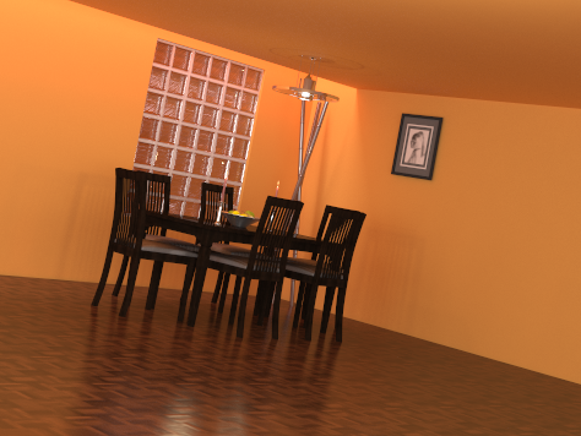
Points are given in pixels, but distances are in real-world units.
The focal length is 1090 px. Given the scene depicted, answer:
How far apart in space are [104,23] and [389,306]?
2850mm

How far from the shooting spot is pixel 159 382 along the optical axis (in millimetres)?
4358

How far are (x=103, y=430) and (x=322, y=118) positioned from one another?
4.96 meters

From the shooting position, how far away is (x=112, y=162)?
726cm

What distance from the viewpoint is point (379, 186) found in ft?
26.5

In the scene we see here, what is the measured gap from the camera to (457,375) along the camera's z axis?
6212mm

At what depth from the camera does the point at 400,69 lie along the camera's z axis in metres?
6.71

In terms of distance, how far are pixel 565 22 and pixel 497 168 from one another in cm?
311

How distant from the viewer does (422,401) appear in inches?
202

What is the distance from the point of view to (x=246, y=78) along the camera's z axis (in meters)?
8.07

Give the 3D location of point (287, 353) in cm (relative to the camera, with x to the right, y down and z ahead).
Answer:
(-2, 71, 580)

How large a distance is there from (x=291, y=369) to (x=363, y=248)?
2.91 meters

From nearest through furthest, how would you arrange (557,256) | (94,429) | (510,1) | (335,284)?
1. (94,429)
2. (510,1)
3. (335,284)
4. (557,256)

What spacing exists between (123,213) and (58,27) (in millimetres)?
1448

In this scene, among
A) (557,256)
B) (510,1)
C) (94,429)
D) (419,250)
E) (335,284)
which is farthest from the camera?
(419,250)

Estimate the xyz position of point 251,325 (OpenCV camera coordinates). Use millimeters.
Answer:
(-237, 652, 6675)

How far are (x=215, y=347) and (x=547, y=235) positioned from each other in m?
2.65

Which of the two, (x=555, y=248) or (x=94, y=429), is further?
(x=555, y=248)

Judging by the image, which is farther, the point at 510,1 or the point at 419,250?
the point at 419,250

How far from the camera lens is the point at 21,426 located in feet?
10.8

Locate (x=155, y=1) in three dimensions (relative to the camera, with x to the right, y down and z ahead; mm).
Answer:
(-727, -1162, 5765)

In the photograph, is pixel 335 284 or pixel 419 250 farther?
pixel 419 250

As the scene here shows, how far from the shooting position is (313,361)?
568 centimetres
